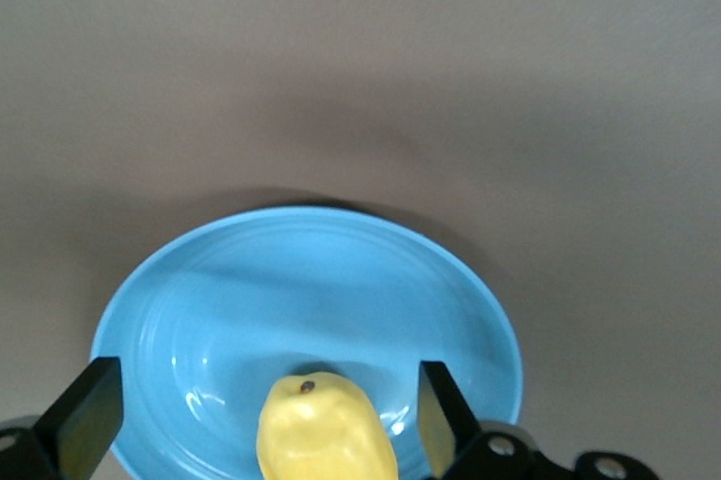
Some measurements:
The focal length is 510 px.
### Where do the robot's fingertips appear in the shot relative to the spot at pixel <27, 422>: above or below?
above

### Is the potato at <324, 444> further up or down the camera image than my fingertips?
down

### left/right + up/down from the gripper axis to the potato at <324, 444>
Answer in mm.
18 millimetres to the right, then 52 millimetres down

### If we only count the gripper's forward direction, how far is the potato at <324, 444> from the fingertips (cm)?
4.0 centimetres

